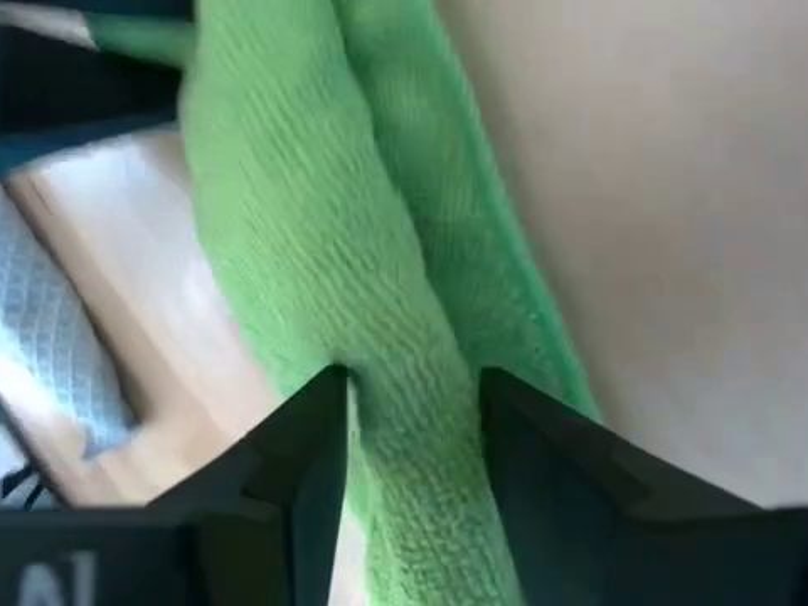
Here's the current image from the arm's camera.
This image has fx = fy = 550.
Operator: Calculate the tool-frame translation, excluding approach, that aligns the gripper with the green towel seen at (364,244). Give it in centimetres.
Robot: 1.2 cm left, 3.0 cm up
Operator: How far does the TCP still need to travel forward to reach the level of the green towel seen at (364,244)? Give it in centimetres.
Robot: around 0.6 cm
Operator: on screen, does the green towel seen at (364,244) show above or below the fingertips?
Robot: above
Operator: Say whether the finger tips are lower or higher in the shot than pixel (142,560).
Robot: higher
